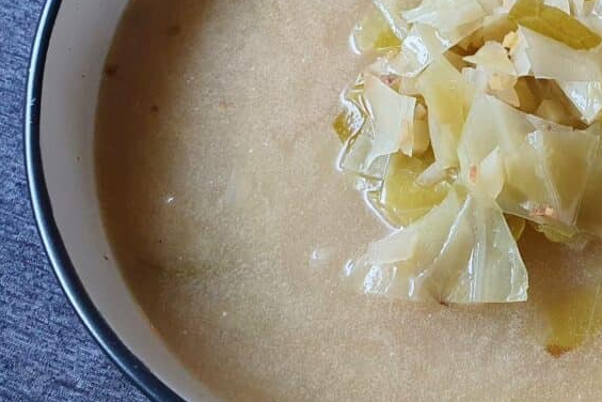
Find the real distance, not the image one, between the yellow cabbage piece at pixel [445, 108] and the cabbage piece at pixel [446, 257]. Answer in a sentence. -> distance from the yellow cabbage piece at pixel [445, 108] to the cabbage piece at pixel [446, 257] is roughly 0.028 meters
